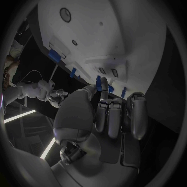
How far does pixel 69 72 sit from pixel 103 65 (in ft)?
1.776

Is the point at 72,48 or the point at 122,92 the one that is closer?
the point at 72,48

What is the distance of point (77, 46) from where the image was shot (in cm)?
9.5

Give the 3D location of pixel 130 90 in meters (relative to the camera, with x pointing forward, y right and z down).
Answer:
(0.141, 0.114, -0.008)

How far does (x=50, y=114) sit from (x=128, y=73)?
4.709 feet

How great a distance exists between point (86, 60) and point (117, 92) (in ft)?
0.558

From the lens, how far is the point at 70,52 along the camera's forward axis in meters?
0.146

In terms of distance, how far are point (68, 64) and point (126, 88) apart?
10.47 inches

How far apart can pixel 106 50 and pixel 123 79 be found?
66 mm

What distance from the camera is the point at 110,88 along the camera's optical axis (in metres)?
0.209

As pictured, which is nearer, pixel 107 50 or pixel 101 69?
pixel 107 50

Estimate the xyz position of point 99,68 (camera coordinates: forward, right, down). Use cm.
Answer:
(13.4, 1.5, -5.1)

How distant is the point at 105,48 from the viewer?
0.230 ft

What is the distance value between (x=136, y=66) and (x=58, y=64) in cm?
61.9

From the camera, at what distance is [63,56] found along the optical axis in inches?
5.61

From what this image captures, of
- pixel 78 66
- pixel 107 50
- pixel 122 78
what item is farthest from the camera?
pixel 78 66

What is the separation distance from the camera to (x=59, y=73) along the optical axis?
0.921m

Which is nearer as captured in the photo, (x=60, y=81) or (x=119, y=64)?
(x=119, y=64)

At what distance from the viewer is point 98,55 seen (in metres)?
0.091

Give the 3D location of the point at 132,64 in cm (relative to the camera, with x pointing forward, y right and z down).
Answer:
(7.0, 6.6, -3.9)

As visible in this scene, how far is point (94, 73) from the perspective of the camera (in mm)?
176

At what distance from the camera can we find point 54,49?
5.02 inches

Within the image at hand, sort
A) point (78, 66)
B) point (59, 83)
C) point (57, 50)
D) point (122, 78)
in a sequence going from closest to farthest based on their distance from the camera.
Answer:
point (122, 78) → point (57, 50) → point (78, 66) → point (59, 83)
